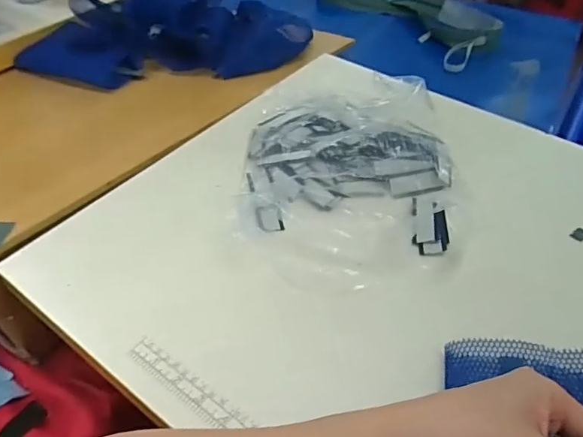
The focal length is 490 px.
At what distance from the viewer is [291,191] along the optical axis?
514 mm

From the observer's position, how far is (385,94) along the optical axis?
573 mm

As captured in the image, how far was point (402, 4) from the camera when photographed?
38.61 inches

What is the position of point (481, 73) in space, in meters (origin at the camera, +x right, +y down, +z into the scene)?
(0.311, -0.238, 0.797)

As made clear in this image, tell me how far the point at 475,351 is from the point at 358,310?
0.10 meters

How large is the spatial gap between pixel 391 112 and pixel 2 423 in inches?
20.84

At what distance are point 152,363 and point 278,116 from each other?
13.12 inches

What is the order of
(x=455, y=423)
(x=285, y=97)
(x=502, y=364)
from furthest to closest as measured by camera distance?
(x=285, y=97) > (x=502, y=364) > (x=455, y=423)

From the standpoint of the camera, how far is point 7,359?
0.56 meters

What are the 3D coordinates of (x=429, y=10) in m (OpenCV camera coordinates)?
(0.271, -0.408, 0.957)

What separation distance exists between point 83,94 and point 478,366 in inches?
25.44

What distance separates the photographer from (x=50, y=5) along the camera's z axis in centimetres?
90.0

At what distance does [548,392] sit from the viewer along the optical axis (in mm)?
273

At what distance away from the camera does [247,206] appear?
1.691 ft

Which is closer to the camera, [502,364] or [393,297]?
[502,364]

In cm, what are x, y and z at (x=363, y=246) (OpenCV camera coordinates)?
(7.0, 2.7, 47.8)

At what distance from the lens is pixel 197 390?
38.3 cm

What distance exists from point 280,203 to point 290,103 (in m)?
0.17

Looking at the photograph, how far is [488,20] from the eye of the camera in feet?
2.85

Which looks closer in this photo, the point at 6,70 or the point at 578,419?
the point at 578,419

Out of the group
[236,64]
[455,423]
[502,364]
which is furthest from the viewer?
[236,64]

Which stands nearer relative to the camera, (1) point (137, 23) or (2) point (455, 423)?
(2) point (455, 423)

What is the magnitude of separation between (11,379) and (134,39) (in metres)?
0.49
